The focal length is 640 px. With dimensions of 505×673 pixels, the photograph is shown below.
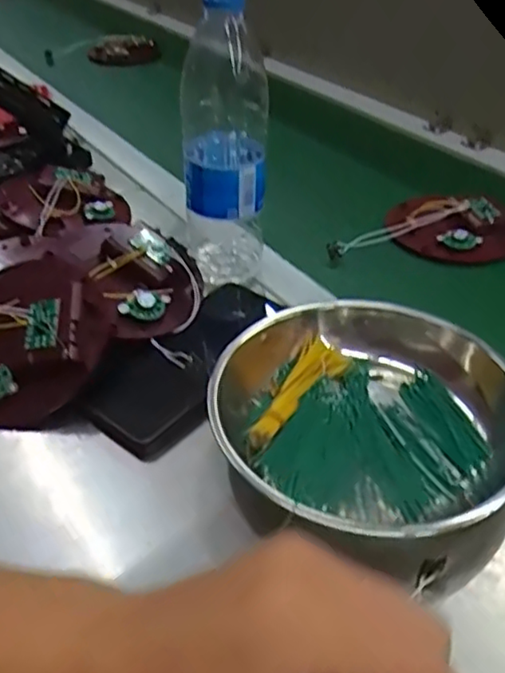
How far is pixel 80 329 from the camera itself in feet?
1.37

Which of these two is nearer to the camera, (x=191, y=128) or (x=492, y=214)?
(x=191, y=128)

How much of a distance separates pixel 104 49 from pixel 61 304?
75.9 centimetres

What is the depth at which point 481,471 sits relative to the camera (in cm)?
36.6

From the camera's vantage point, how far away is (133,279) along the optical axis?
0.47 m

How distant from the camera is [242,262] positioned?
535mm

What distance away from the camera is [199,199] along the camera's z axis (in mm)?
484

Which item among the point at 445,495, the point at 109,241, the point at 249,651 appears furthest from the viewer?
the point at 109,241

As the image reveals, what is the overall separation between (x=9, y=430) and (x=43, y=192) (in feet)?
0.86

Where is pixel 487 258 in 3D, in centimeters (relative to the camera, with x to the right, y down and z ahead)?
(20.9, -7.0, 56.8)

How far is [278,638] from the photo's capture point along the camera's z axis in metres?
0.17

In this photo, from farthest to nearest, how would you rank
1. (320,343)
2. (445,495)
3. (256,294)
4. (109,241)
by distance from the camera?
1. (256,294)
2. (109,241)
3. (320,343)
4. (445,495)

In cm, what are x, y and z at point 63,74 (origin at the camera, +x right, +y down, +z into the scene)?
(-30.6, -42.3, 103.0)

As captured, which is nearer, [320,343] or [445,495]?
[445,495]

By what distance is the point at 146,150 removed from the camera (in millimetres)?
1239

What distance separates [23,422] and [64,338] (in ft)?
0.22

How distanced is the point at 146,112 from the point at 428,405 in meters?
0.91

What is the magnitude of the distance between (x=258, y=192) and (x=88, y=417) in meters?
0.21

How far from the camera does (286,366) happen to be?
42.8cm

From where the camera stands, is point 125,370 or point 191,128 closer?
point 125,370

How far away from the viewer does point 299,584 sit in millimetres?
179

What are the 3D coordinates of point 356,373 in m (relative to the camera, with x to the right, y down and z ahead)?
(0.070, 0.025, 0.433)

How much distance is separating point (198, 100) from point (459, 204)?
0.890 ft
